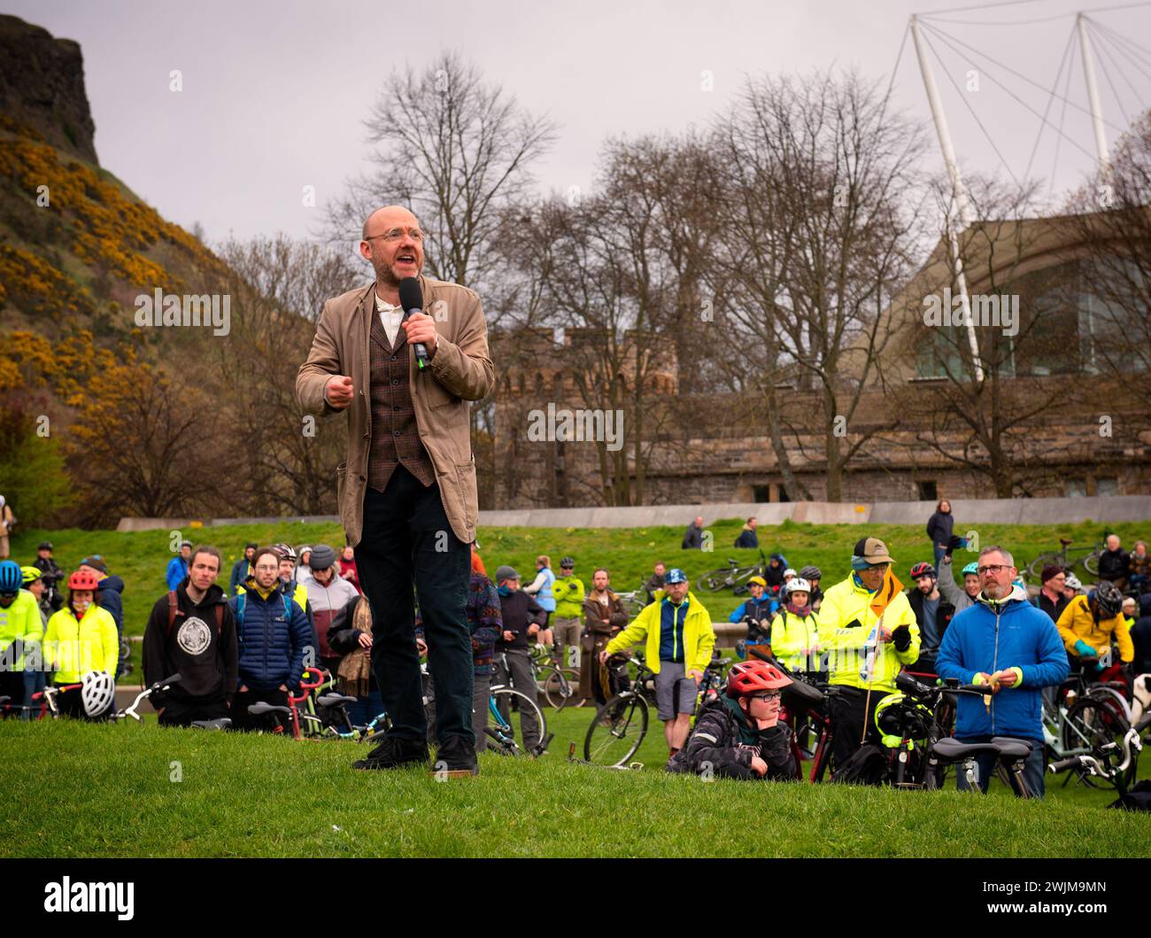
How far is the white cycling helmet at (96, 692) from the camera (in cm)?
1083.6
